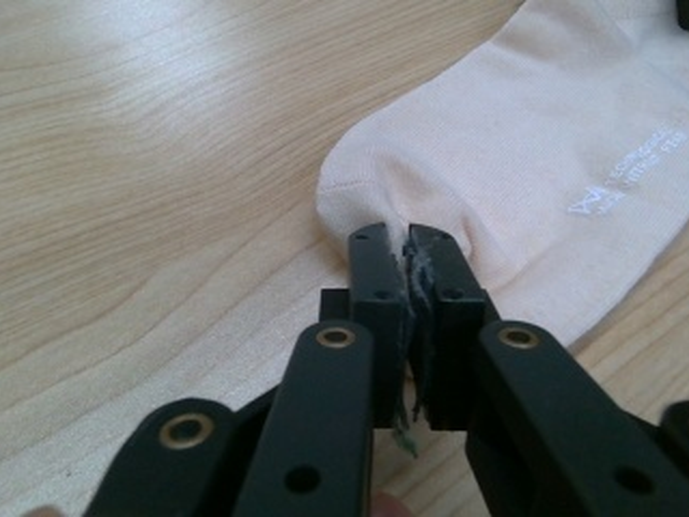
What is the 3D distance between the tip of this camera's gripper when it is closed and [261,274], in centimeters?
3.1

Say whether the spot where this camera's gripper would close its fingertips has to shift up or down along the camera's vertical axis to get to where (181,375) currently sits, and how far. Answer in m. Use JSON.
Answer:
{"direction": "down", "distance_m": 0.018}

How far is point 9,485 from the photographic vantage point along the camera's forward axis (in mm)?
89

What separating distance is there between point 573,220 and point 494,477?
82mm

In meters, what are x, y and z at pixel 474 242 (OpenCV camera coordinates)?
(0.030, -0.004, 0.107)

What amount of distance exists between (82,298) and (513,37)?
0.154 meters

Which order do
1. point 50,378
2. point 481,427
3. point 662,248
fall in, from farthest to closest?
point 662,248 → point 50,378 → point 481,427

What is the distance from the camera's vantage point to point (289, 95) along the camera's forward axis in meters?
0.142

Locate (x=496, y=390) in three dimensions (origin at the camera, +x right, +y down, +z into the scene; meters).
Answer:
(0.021, 0.018, 0.064)

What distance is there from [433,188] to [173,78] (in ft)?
0.292

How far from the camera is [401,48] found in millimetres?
155

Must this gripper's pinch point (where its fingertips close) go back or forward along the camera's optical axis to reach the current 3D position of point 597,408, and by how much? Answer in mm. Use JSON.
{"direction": "back", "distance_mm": 57}

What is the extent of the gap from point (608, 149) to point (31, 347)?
0.532 ft

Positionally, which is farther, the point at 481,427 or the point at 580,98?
the point at 580,98

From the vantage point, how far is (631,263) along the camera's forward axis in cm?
12.2

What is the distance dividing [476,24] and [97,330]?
15.4 centimetres

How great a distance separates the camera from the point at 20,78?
0.454ft

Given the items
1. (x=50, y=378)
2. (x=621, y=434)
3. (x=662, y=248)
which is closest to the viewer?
(x=621, y=434)

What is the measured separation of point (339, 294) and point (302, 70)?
8.9cm

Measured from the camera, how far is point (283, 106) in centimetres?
14.0

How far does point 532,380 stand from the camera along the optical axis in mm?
62

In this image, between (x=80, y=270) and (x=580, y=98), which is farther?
(x=580, y=98)

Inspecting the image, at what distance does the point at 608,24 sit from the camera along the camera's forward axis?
0.519 feet

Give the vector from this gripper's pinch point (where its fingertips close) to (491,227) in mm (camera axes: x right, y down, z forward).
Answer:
(28, -16, 10)

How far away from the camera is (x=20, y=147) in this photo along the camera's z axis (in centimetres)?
12.7

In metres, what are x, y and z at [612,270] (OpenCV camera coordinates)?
(0.070, 0.003, 0.120)
